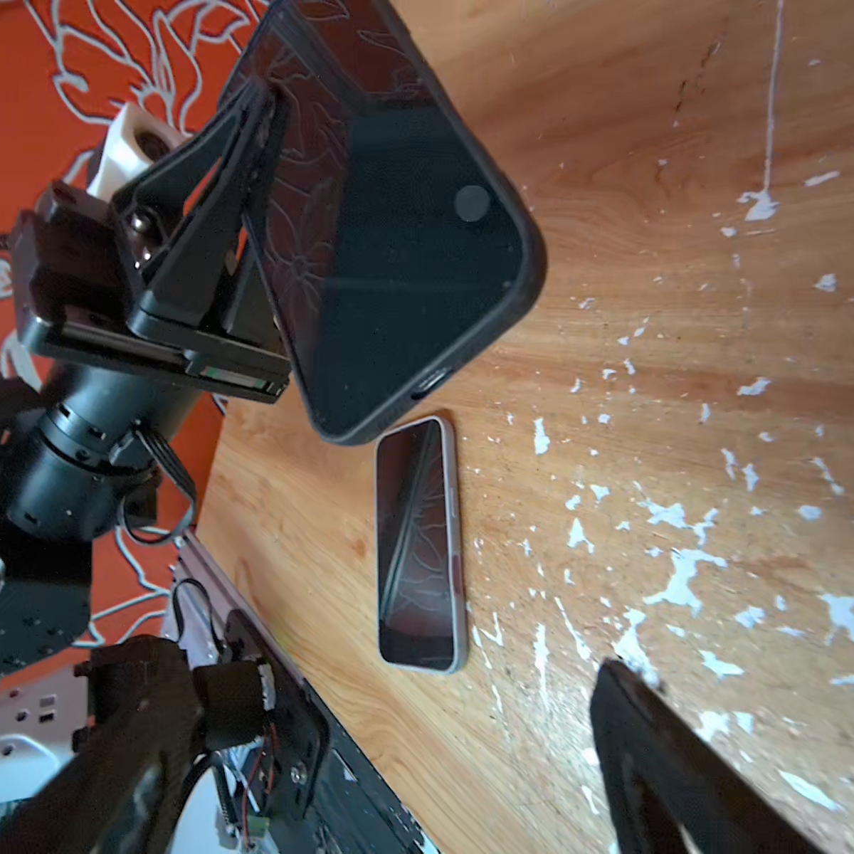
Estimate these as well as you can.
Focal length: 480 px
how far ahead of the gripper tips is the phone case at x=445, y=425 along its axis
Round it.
22 centimeters
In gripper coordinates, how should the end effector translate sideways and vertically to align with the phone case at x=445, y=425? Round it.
right by 4 centimeters / down by 6 centimeters
